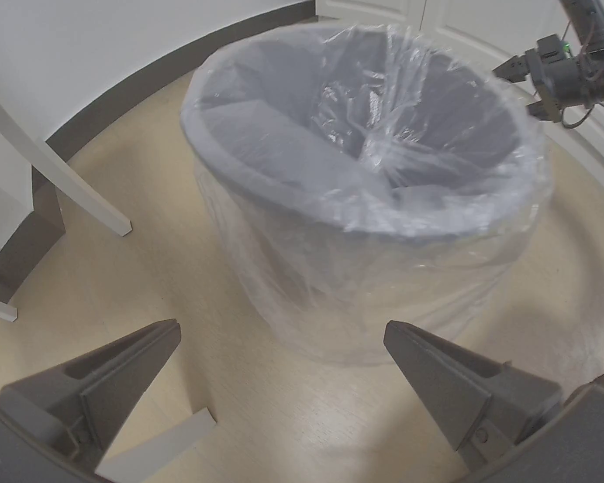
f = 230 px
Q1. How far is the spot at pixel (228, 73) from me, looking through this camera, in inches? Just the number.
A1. 5.3

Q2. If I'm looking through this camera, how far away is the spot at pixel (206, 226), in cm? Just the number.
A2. 34.5

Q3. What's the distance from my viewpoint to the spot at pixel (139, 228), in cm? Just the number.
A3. 34.4

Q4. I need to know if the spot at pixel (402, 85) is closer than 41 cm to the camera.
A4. yes

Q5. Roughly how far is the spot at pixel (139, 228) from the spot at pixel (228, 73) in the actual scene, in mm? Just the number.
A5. 334

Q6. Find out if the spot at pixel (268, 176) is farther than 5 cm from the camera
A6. yes

